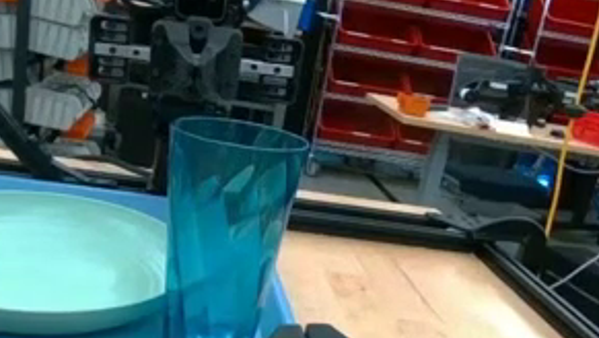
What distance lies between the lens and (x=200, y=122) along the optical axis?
0.44 meters

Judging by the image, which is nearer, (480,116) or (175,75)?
(175,75)

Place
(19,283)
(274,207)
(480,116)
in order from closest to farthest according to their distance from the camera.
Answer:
(274,207) → (19,283) → (480,116)

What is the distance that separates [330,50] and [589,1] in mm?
1592

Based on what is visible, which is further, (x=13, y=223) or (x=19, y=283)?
(x=13, y=223)

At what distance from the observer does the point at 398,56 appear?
425.1cm

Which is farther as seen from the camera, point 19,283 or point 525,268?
point 525,268

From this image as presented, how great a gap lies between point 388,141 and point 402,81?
387 mm

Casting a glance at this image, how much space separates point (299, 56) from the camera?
0.59 m

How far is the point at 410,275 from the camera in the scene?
2.202 ft

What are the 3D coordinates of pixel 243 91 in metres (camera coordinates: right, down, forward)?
(-0.049, -0.065, 0.581)

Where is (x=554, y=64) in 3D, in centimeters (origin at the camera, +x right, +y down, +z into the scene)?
(159.6, -64.2, 445.0)

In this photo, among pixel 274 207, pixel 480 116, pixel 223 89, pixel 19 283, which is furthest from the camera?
pixel 480 116

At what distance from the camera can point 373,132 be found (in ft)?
14.42

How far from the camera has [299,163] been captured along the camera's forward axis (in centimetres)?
40.9

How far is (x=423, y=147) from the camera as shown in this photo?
4442 millimetres

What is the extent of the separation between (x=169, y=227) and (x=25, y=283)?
148 millimetres

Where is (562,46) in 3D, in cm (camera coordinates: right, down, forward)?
(163.1, -75.1, 441.9)

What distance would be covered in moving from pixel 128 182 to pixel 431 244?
356 millimetres

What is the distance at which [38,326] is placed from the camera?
39.8 cm

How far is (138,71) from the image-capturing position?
562 millimetres

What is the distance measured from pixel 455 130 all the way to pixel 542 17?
2.22m

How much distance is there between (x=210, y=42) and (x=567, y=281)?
2673mm
